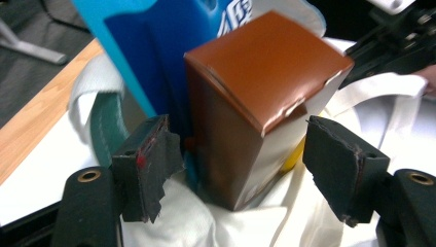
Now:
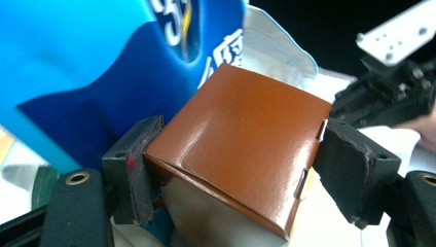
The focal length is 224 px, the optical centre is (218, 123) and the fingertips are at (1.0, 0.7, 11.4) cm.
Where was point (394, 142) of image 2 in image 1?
[400, 89]
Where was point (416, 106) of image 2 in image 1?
[424, 52]
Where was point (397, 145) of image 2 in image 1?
[403, 92]
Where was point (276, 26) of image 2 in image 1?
out of view
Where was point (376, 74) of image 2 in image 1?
[385, 26]
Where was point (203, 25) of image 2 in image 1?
out of view
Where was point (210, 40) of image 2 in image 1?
out of view
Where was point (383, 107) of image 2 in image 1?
[390, 57]
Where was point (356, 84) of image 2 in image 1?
[365, 39]
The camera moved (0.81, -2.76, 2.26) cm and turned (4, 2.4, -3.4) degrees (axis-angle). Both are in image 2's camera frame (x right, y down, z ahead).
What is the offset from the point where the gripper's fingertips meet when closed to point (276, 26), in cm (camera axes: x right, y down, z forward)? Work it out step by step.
In image 1: out of view, so can't triangulate
Estimated depth ~ 20.2 cm
Right of the camera ~ 5.3 cm
Down from the camera ~ -8.9 cm
From the fingertips = (right, down, depth) - fingertips = (5.3, -8.9, 20.2) - (1.0, 0.7, 11.4) = (4.3, -9.6, 8.8) cm
Would the fingertips close on that exact spot? no
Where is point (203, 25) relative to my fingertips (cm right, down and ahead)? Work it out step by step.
In image 1: out of view, so can't triangulate
Estimated depth ~ 13.6 cm
Right of the camera = (x - centre x) * depth / focal length = (203 - 218) * 13.6 / 224 = -0.9 cm
Down from the camera = (y - centre y) * depth / focal length = (25 - 123) * 13.6 / 224 = -6.0 cm
From the fingertips = (right, down, depth) - fingertips = (-0.9, -6.0, 13.6) - (1.0, 0.7, 11.4) = (-1.9, -6.7, 2.2) cm
Would the fingertips close on that exact spot? no
